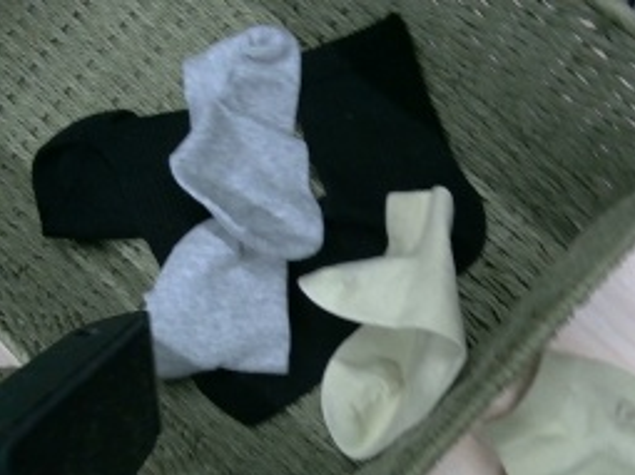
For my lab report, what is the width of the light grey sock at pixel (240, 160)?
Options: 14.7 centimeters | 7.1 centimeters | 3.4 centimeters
7.1 centimeters
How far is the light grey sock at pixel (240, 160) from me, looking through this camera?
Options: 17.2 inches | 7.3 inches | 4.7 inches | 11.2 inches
11.2 inches
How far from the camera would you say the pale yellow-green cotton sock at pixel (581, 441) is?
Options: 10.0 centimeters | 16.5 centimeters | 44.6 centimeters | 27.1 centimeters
27.1 centimeters
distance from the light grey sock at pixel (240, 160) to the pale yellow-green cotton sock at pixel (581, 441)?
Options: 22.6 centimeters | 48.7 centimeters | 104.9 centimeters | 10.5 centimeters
22.6 centimeters
